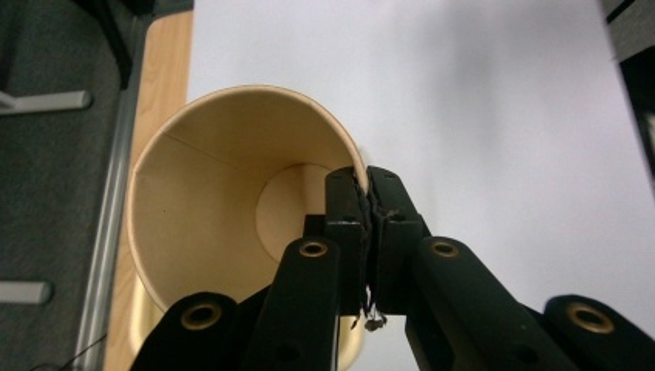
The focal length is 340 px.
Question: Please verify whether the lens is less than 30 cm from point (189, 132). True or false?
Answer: true

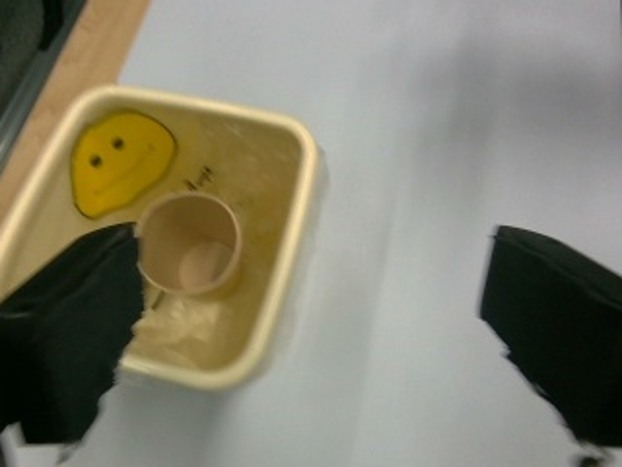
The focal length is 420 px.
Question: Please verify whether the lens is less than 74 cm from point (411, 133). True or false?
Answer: true

